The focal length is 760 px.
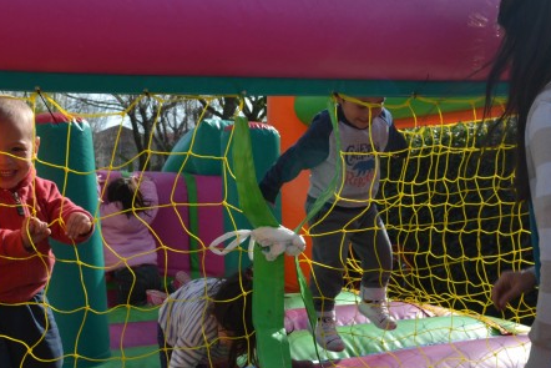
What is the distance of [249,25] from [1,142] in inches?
27.1

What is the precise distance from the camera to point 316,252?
2.88 meters

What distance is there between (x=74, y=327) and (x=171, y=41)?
1451 millimetres

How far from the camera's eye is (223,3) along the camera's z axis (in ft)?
5.36

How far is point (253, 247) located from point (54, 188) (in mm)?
732

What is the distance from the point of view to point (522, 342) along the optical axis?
2.55m

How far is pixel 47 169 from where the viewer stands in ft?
9.95

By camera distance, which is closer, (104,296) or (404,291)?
(104,296)

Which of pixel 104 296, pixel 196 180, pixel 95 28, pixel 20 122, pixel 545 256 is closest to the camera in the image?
pixel 545 256

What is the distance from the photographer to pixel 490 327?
9.47 feet

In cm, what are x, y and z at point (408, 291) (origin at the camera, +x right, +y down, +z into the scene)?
(70, 57, 399)

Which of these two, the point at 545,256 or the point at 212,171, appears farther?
the point at 212,171

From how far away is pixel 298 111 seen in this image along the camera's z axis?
393 centimetres

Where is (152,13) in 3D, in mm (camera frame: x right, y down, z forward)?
(-248, -342, 1566)

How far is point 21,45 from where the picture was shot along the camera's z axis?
4.89 feet

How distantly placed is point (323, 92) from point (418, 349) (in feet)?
3.53

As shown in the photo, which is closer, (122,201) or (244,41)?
(244,41)

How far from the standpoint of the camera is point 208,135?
15.0ft

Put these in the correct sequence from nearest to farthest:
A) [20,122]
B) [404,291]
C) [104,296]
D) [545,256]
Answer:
[545,256] < [20,122] < [104,296] < [404,291]

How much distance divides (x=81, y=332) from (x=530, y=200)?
180 cm

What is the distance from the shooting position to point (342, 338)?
109 inches

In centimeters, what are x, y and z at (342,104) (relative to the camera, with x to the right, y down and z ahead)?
(22, -26, 260)

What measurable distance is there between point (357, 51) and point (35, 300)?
105cm
